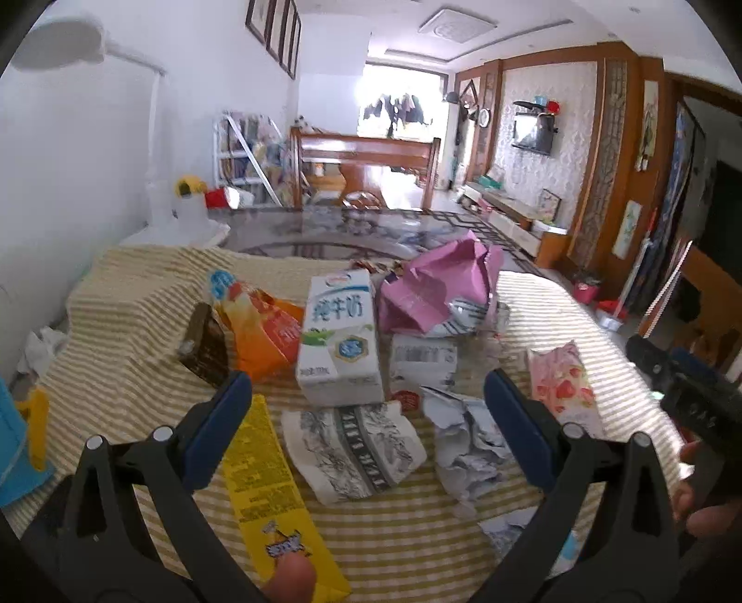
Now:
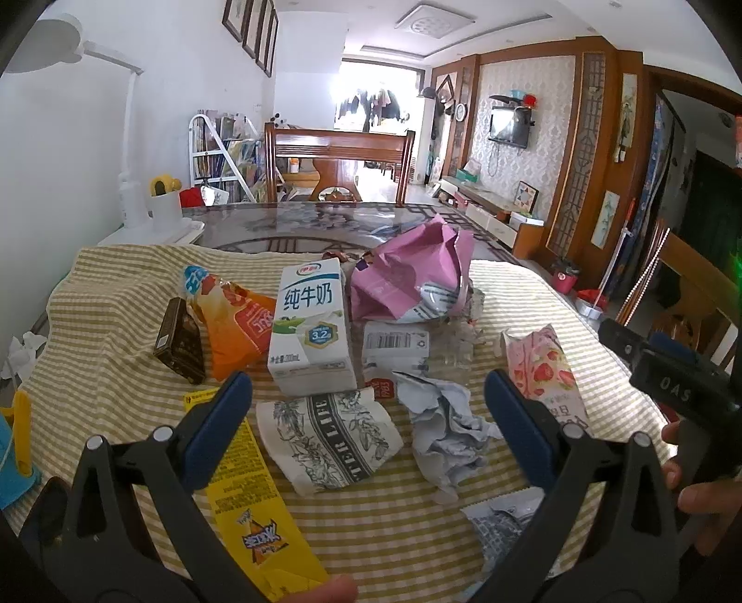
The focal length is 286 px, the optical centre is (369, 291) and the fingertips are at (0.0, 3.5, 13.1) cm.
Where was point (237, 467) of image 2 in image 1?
[263, 477]
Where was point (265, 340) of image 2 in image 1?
[292, 350]
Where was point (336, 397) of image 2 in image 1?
[363, 410]
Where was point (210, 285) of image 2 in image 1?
[237, 291]
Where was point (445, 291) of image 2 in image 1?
[475, 307]
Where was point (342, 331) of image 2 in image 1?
[373, 346]
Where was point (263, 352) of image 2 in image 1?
[291, 362]
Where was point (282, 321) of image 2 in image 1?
[311, 333]
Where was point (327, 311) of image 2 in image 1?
[357, 324]
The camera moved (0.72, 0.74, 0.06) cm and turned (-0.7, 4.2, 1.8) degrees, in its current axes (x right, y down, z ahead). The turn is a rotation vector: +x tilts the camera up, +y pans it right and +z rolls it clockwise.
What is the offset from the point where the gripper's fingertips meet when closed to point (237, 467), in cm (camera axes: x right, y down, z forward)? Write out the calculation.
In image 1: (263, 477)
Lens distortion: too large to triangulate
Depth ≈ 11.8 cm
Right of the camera ≈ -7.0 cm
Down from the camera ≈ 9.3 cm
Offset = (right, down, depth) - fingertips = (-7.0, 9.3, 11.8) - (0.0, 3.5, 13.1) = (-7.0, 5.8, -1.3) cm
Is that point where the fingertips would close? no
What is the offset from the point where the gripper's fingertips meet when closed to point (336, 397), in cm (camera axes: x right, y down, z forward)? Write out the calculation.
In image 1: (363, 410)
Lens distortion: too large to triangulate
Depth ≈ 18.5 cm
Right of the camera ≈ -2.3 cm
Down from the camera ≈ 7.3 cm
Offset = (right, down, depth) - fingertips = (-2.3, 7.3, 18.5) - (0.0, 3.5, 13.1) = (-2.3, 3.8, 5.4) cm
Is that point where the fingertips would close? no
